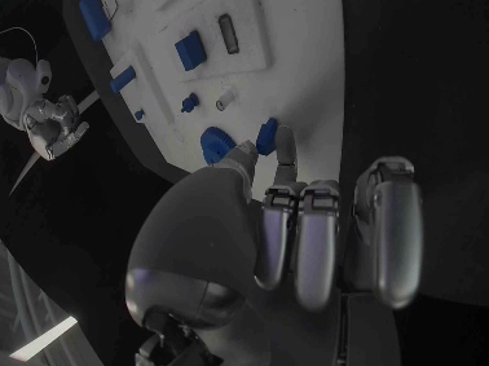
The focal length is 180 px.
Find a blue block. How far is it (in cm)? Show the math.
Position in the image: (190, 51)
Edges: (185, 37), (197, 65)
Size in pixels = √((197 - 185)² + (65 - 37)²) = 30 px
Actual size ≈ 2.0 cm
Distance from the camera = focal length · actual size / size in pixels = 180 · 2.0 / 30 = 12.0 cm
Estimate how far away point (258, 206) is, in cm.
26.8
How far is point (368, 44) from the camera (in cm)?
8.0
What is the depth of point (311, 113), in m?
0.126
